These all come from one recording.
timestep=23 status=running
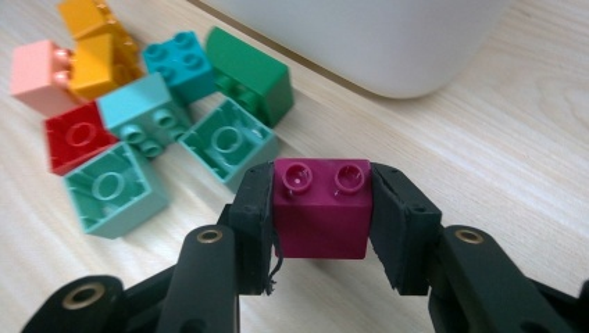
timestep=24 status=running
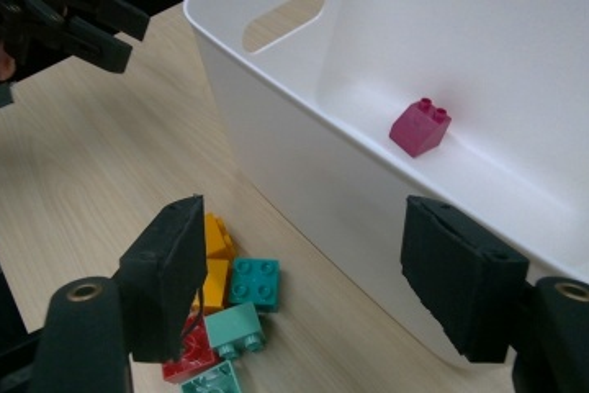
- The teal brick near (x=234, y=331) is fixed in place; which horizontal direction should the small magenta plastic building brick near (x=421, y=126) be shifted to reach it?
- Left.
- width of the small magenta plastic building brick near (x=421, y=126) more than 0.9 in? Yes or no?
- Yes.
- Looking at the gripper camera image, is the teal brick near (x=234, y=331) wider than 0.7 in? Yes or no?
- Yes.
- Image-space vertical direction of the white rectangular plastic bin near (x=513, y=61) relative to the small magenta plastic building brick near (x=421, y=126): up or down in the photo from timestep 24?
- Up.
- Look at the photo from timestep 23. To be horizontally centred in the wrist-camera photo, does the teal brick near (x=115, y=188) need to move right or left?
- Right.
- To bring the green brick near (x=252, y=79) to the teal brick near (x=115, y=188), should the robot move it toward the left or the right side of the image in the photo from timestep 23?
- Left.
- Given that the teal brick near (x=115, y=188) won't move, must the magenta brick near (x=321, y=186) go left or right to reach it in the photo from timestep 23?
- Left.
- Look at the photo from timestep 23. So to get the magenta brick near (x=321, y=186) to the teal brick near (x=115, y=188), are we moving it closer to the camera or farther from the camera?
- Farther.
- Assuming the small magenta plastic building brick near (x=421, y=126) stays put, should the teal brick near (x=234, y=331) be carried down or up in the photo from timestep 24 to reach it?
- Up.
